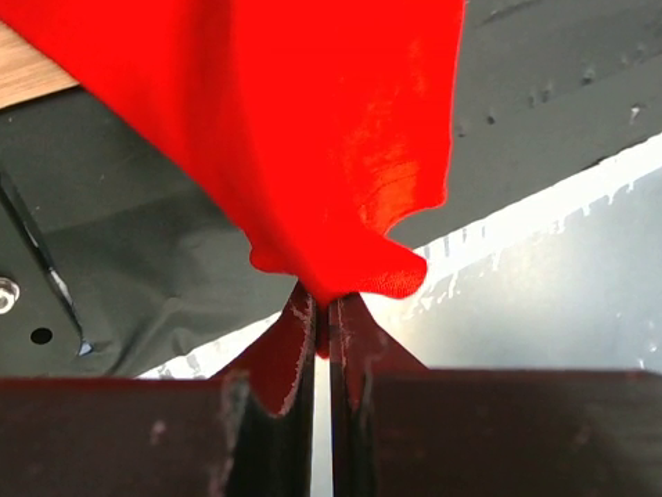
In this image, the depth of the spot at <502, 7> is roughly 207 millimeters.
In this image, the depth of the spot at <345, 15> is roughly 177 millimeters.
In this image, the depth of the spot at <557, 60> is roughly 229 millimeters.
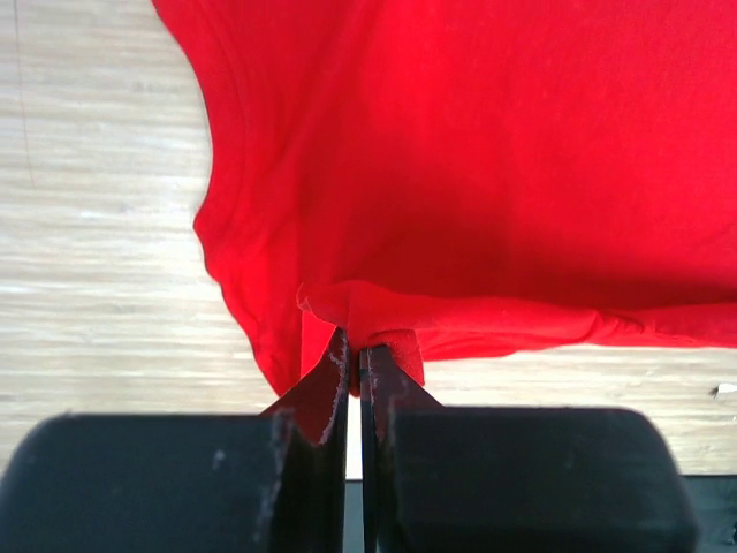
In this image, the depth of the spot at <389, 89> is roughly 252 millimeters.
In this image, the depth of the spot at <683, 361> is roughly 347 millimeters.
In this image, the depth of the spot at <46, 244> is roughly 275 millimeters.
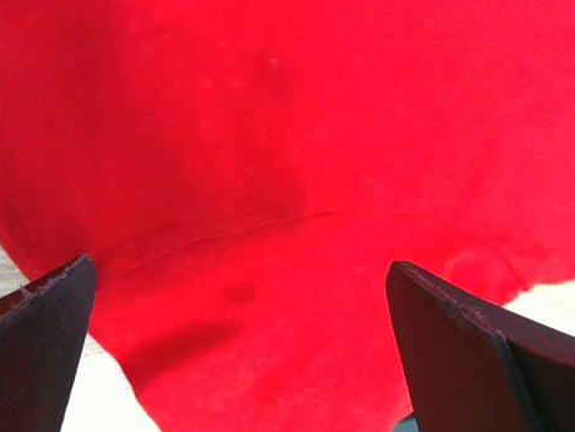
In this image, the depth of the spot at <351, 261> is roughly 195 millimeters.
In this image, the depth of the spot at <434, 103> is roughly 185 millimeters.
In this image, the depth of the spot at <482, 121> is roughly 197 millimeters.
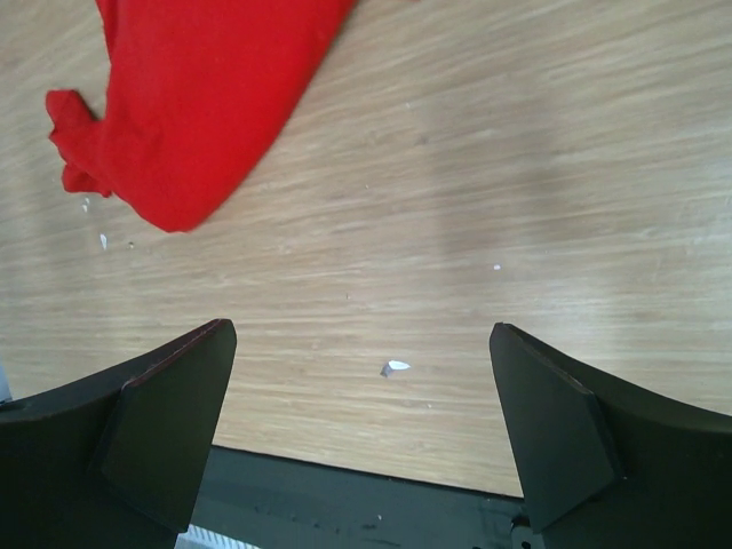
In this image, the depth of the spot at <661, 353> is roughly 242 millimeters.
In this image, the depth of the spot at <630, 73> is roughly 220 millimeters.
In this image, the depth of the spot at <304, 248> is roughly 341 millimeters.
